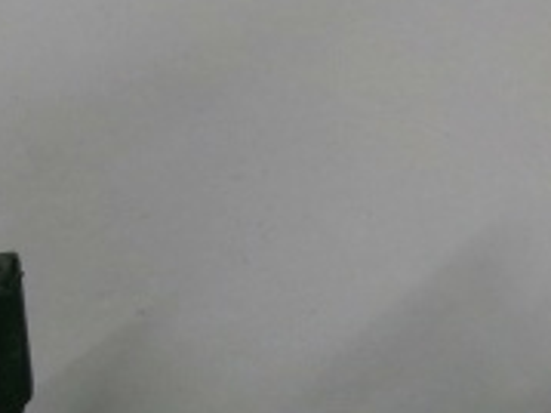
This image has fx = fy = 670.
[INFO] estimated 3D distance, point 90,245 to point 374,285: 0.054m
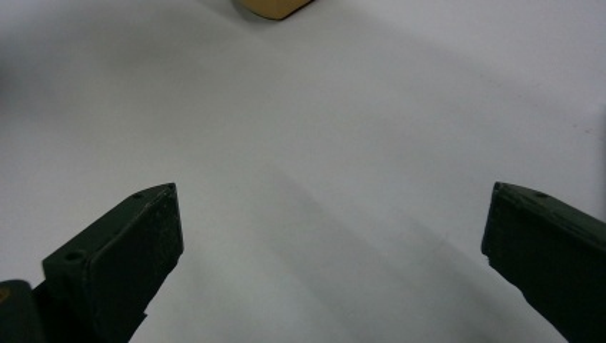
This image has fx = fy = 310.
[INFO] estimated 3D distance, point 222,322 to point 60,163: 0.138m
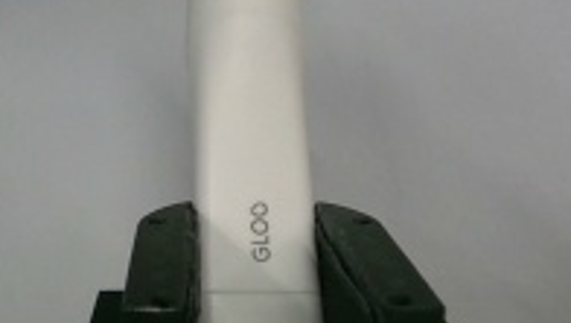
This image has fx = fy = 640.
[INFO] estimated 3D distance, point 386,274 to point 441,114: 0.101m
